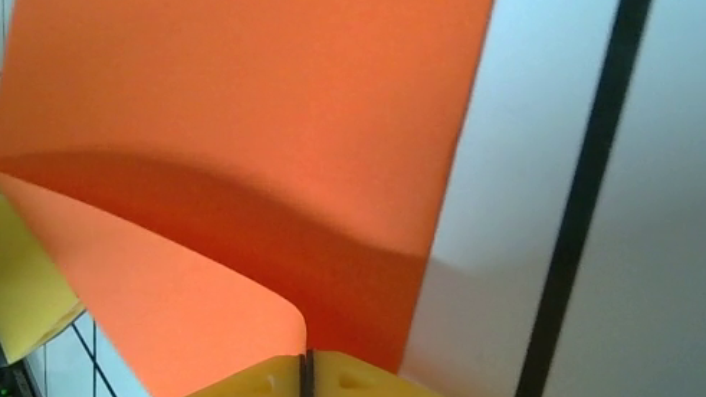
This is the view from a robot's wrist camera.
How far are the pincers' tips from the paper sheet at (x=268, y=42)? -> approx. 2.6 inches
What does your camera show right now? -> My yellow gripper is at a large orange sheet of paper, which is folded or curled over on a white surface with a thick black line.
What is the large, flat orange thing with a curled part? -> A sheet of paper
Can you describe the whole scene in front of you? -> A big orange sheet, partly curled over and casting a shadow on itself, fills much of the view. To its right is a white surface crossed by a thick black stripe, and a yellow object sits at the left edge. The yellow tips of my gripper are visible at the bottom.
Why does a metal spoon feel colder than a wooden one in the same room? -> Metal conducts heat away from your hand faster than wood does.
